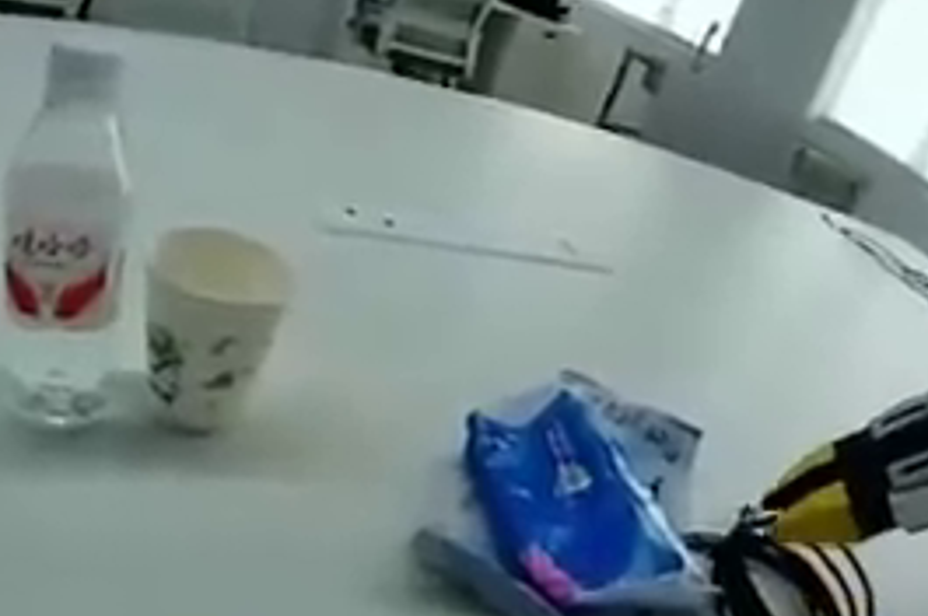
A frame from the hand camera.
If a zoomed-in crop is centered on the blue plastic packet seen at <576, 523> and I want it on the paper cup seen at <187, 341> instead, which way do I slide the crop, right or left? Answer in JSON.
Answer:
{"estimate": "left"}
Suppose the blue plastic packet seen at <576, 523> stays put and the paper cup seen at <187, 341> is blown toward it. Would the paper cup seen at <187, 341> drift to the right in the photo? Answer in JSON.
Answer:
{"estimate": "yes"}
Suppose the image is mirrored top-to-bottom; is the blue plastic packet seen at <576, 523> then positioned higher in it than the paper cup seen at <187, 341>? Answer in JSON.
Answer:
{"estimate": "yes"}
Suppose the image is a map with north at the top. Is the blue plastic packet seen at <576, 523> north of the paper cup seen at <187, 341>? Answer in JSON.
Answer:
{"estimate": "no"}
